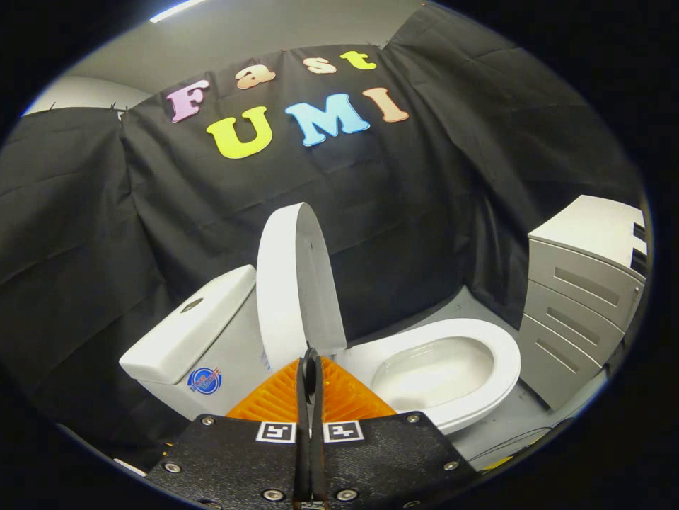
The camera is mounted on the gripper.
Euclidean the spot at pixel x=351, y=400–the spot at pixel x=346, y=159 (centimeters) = 99.3
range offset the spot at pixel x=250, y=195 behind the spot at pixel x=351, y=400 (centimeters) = 76.9
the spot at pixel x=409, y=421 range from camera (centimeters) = 6.1
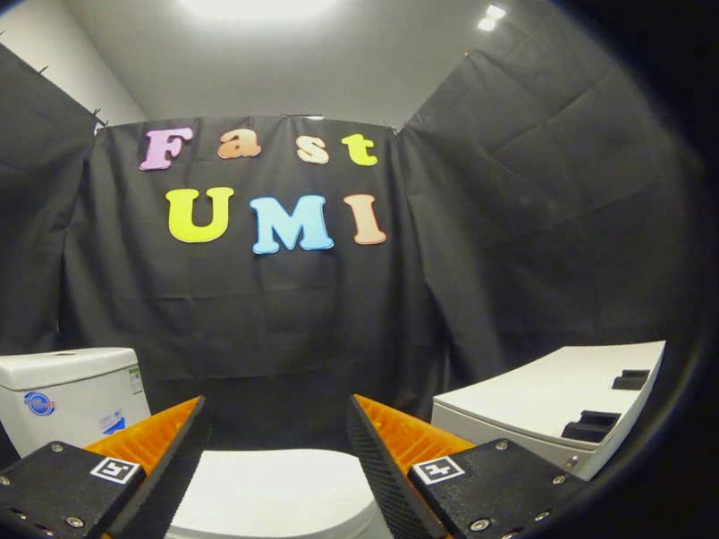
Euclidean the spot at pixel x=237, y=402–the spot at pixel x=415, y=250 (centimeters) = 102.7
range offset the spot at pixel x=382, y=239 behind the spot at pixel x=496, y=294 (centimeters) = 32.9
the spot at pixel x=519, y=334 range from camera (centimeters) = 87.0
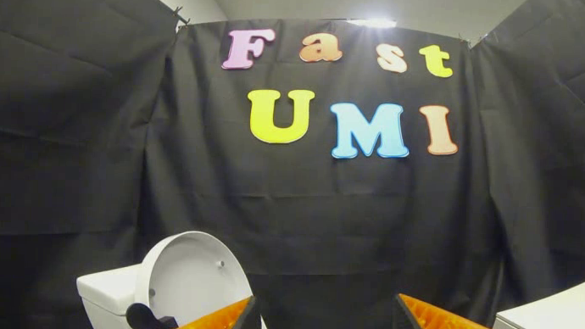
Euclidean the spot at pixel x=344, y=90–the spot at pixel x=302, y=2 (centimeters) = 142.2
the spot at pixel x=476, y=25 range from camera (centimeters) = 153.4
